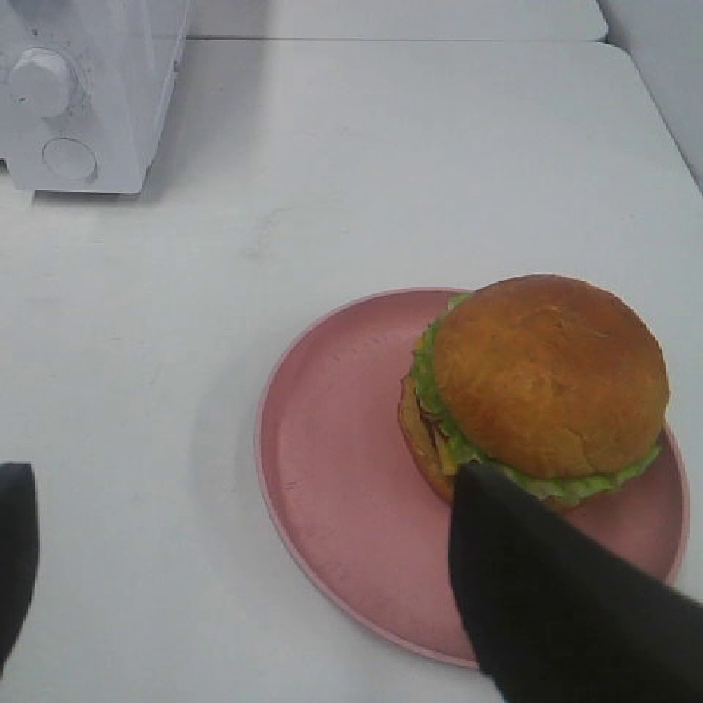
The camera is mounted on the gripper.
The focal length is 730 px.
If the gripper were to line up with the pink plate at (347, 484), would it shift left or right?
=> right
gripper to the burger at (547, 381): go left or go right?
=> right
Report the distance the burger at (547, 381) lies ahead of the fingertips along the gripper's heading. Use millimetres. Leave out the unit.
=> 181
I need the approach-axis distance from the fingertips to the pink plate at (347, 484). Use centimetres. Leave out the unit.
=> 22.6
